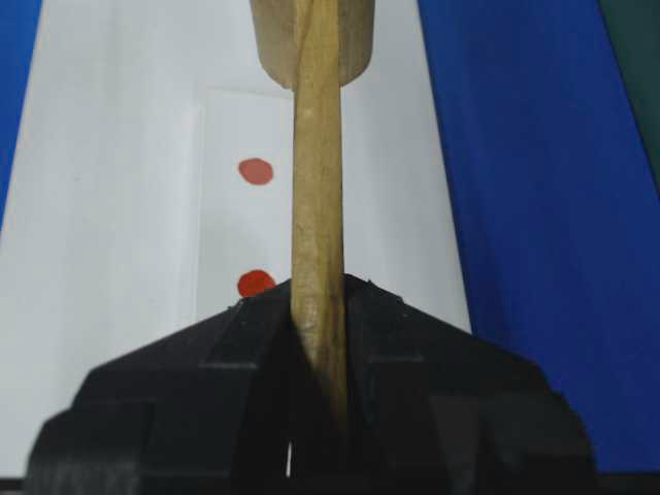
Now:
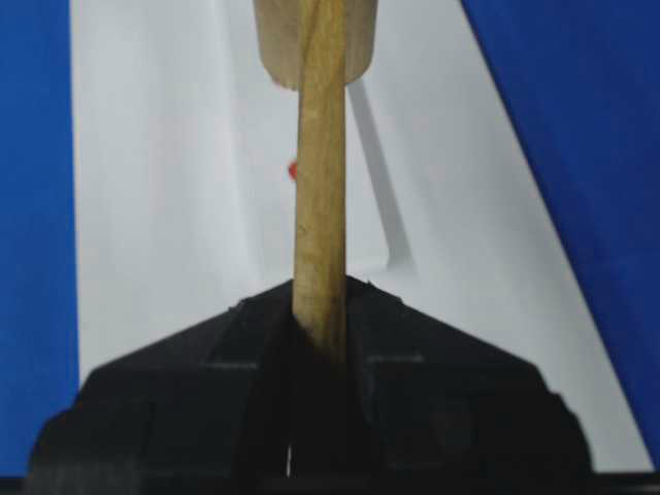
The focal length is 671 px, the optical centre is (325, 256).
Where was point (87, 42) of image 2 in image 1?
[36, 180]
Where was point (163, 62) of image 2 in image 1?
[121, 226]
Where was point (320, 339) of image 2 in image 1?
moved
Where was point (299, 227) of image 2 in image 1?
moved
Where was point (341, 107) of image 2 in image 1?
moved
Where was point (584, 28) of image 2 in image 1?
[570, 277]
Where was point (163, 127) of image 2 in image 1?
[105, 313]
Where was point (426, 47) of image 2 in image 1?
[410, 269]
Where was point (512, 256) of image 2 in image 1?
out of view
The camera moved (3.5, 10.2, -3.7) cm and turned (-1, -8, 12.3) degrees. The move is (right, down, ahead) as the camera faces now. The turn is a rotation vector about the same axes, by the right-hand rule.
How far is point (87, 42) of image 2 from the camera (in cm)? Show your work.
Same point in image 1: (36, 180)
Lens distortion: small
Without the rotation = (36, 180) rotated by (1, 8, -12.3) degrees = (130, 223)
Shift in y = 223 − 42 = 181 px
Pixels from centre = 223 − 256 = -33 px
Depth = (focal length × move down − pixels from centre × move ahead) ÷ shift = (671 × 10.2 − (-33) × (-3.7)) ÷ 181 = (6844.2 − 122.1) ÷ 181 = 6722.1 ÷ 181 = 37.1 cm
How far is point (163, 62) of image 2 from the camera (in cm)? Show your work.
Same point in image 1: (121, 226)
Lens distortion: small
Without the rotation = (121, 226) rotated by (1, 8, -12.3) degrees = (216, 248)
Shift in y = 248 − 62 = 186 px
Pixels from centre = 248 − 256 = -8 px
Depth = (focal length × move down − pixels from centre × move ahead) ÷ shift = (671 × 10.2 − (-8) × (-3.7)) ÷ 186 = (6844.2 − 29.6) ÷ 186 = 6814.6 ÷ 186 = 36.6 cm
